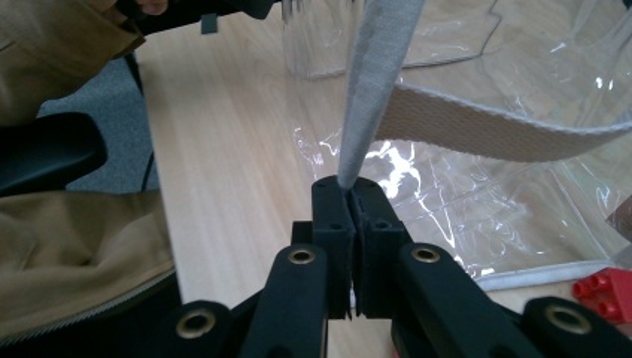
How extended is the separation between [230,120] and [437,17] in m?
0.298

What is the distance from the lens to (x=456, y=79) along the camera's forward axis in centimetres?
34.1

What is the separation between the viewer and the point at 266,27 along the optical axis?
417 millimetres

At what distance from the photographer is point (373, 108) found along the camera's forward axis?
8.6 centimetres

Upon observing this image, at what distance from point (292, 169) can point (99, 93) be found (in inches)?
55.71

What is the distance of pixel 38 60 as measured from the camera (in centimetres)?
27.8

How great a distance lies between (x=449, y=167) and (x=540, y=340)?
0.240m

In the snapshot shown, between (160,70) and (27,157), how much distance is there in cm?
15.5

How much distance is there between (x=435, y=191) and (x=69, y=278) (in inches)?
11.06

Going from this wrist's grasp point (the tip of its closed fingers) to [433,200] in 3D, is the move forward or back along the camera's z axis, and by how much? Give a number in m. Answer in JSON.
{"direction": "forward", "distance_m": 0.145}

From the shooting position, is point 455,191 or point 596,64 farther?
point 596,64

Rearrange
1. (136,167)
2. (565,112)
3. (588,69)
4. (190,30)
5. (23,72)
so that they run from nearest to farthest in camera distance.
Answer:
(23,72), (565,112), (588,69), (190,30), (136,167)

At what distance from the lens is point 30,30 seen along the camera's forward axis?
0.862 ft

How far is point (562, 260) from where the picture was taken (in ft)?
0.742

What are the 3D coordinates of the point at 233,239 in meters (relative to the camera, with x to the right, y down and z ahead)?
(-0.062, 0.046, 0.245)

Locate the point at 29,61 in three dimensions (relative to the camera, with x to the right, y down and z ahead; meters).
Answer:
(-0.246, -0.101, 0.277)

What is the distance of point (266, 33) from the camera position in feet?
1.345

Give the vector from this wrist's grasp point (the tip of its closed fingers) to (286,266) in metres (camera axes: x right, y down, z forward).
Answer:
(-0.015, 0.011, -0.047)

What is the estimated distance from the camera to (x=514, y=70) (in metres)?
0.347

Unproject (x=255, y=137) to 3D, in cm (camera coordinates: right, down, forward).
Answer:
(-5.6, -3.9, 30.6)

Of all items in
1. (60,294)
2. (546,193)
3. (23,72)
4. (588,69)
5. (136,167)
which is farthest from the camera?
(136,167)

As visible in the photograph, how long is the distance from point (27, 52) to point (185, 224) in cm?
20.1

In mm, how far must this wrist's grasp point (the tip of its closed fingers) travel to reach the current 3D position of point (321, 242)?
38

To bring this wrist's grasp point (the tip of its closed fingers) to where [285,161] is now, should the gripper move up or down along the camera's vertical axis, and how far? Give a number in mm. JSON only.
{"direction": "up", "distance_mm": 22}

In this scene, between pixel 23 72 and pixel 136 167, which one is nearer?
pixel 23 72

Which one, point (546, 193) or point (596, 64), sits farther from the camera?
point (596, 64)

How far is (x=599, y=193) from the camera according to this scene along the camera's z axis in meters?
0.256
